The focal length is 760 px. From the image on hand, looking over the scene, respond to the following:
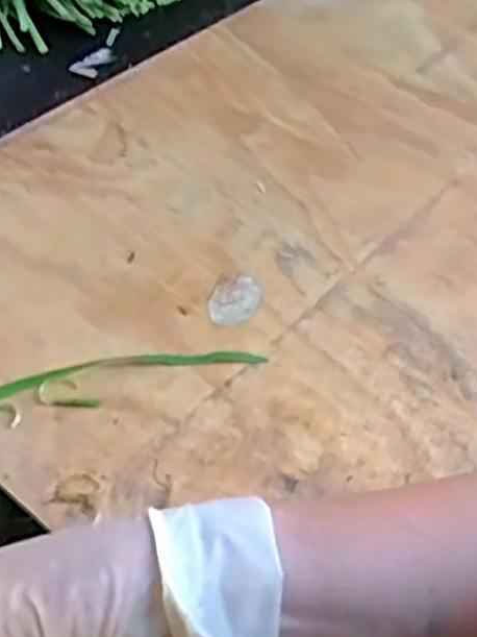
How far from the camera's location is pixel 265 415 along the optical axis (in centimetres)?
46.5

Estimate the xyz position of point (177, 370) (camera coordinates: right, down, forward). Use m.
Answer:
(-0.037, 0.034, 0.488)

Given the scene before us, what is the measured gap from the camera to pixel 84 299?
0.531 metres

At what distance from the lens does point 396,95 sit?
685 millimetres

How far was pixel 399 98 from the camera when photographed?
0.682 meters

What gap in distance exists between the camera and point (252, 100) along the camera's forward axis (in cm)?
67.6

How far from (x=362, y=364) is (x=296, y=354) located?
44 millimetres

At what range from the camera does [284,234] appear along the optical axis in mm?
570

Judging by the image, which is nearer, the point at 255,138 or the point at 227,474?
the point at 227,474

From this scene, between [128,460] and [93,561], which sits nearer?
[93,561]

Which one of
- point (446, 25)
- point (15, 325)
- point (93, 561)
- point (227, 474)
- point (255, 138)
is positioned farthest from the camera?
point (446, 25)

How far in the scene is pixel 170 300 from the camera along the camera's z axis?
1.737 ft

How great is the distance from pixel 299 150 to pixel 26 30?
0.314 meters

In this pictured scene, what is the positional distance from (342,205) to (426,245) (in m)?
0.074

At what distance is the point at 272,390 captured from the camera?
1.561 ft

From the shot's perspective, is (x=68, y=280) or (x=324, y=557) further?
(x=68, y=280)

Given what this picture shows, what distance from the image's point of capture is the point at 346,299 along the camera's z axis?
1.719 feet

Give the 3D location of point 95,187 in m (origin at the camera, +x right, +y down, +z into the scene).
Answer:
(-0.106, -0.099, 0.605)

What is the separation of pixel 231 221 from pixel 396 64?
0.825ft

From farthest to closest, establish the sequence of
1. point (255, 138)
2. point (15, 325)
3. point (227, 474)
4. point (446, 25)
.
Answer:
1. point (446, 25)
2. point (255, 138)
3. point (15, 325)
4. point (227, 474)

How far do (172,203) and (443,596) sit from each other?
39.8 centimetres

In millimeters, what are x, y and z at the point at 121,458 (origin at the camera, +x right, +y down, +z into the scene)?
(-66, 81, 449)

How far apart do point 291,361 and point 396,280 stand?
4.09 inches
